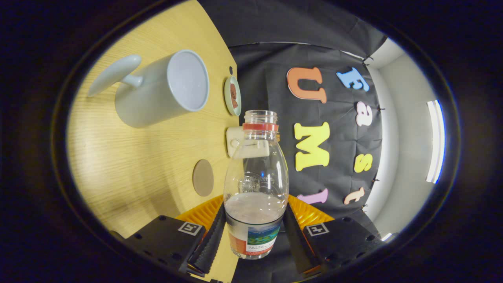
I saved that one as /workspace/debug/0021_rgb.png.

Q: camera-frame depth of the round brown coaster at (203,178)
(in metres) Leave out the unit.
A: 0.265
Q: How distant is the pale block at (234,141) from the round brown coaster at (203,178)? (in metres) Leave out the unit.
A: 0.207
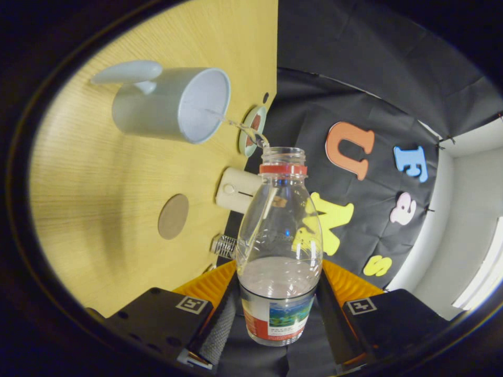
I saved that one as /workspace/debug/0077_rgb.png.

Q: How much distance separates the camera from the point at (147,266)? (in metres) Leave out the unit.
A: 0.233
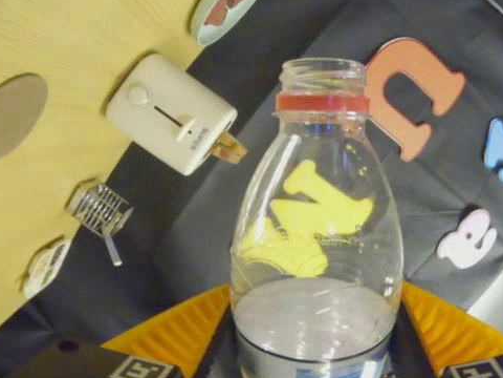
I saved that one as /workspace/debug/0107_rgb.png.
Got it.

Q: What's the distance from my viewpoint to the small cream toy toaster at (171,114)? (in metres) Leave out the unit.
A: 0.459
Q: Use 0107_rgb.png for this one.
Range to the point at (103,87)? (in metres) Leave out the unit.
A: 0.419
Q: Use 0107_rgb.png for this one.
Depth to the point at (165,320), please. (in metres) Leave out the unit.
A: 0.114
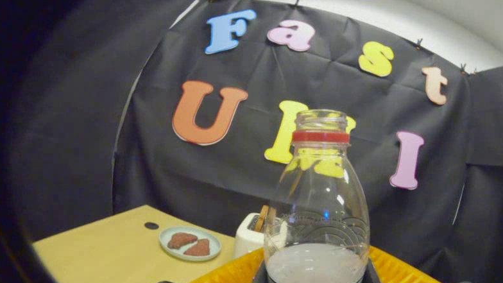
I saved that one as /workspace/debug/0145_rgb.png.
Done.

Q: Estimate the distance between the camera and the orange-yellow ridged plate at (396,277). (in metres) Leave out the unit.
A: 0.065
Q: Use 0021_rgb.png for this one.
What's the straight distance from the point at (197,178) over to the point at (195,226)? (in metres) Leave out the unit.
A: 0.194
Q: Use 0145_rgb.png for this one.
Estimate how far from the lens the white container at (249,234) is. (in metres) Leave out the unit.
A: 0.485
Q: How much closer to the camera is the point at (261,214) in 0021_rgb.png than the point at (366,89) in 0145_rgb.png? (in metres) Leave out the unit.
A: 0.759
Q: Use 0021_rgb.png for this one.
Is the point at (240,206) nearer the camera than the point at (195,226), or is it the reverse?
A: point at (195,226)
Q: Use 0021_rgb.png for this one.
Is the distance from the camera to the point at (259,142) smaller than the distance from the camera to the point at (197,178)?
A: yes
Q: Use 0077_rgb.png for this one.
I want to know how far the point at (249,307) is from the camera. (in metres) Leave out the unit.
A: 0.100
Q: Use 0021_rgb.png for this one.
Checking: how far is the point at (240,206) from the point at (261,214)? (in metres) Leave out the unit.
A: 0.019
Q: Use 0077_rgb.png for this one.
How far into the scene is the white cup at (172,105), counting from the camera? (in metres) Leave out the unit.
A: 0.091
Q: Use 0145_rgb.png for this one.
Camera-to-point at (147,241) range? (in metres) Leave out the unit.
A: 0.563
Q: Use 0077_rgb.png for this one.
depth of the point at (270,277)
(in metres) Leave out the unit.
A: 0.093
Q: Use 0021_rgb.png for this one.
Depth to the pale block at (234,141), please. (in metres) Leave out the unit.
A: 0.441
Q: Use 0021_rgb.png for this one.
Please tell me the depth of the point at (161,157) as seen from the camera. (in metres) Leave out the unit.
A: 0.152
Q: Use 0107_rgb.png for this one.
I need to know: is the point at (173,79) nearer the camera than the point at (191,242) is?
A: yes
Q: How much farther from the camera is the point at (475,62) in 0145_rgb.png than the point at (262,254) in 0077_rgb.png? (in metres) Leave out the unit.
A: 0.681
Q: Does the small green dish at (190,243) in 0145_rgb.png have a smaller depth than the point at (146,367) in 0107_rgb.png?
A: no
